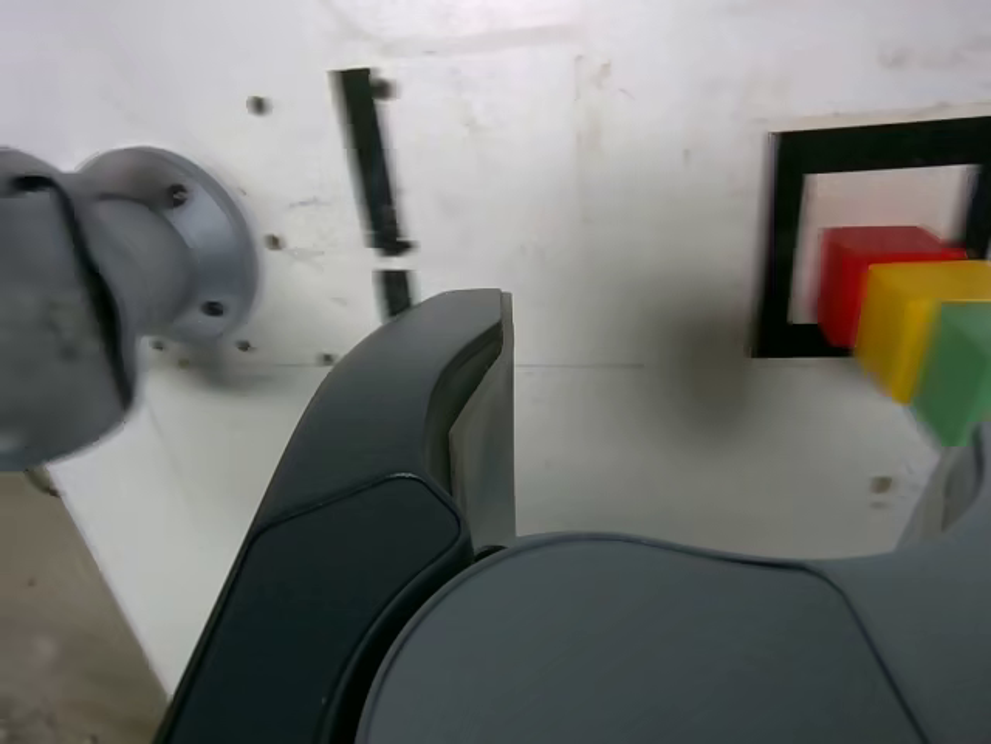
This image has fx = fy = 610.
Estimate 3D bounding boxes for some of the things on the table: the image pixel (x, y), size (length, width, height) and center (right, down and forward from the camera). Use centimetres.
red block: [847, 254]; [5.4, 3.2, 3.6]; [15.0, -4.2, 24.9] cm

